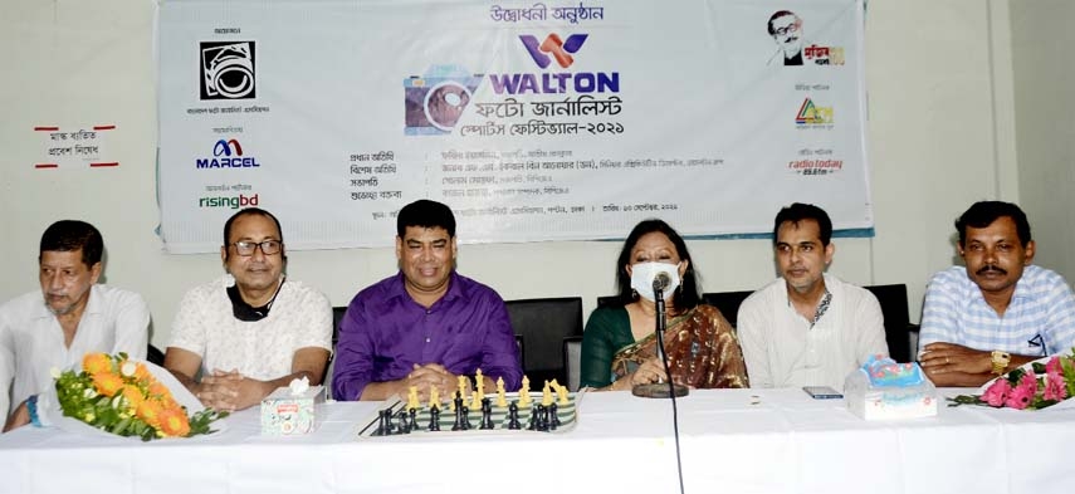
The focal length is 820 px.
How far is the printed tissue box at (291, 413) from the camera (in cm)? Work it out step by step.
Endpoints: (259, 410), (320, 410)
Real span ≈ 14.1 cm
Span in pixels = 320 - 259 = 61 px
Distance = focal length × real span / span in pixels = 820 × 14.1 / 61 = 189.5 cm
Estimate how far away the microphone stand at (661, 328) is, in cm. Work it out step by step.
Endpoints: (660, 273), (660, 398)
Real span ≈ 34.4 cm
Span in pixels = 398 - 273 = 125 px
Distance = focal length × real span / span in pixels = 820 × 34.4 / 125 = 225.7 cm
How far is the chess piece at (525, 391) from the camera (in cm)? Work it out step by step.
Endpoints: (525, 375), (524, 408)
Real span ≈ 8.1 cm
Span in pixels = √((525 - 524)² + (408 - 375)²) = 33 px
Distance = focal length × real span / span in pixels = 820 × 8.1 / 33 = 201.3 cm
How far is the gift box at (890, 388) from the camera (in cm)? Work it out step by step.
Endpoints: (842, 394), (937, 394)
Real span ≈ 22.3 cm
Span in pixels = 937 - 842 = 95 px
Distance = focal length × real span / span in pixels = 820 × 22.3 / 95 = 192.5 cm
